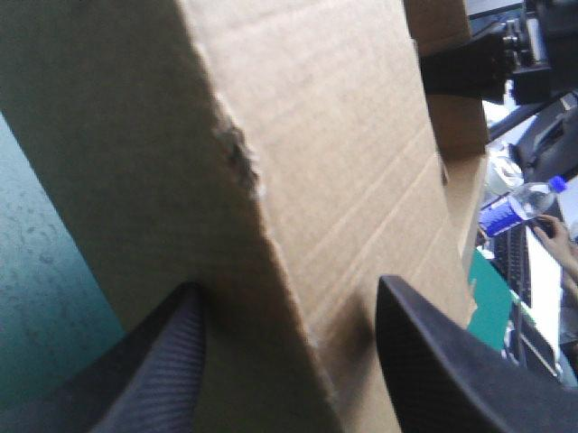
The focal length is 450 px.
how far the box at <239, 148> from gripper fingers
5.0 cm
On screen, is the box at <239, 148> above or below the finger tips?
above
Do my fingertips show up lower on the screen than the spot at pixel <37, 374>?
no
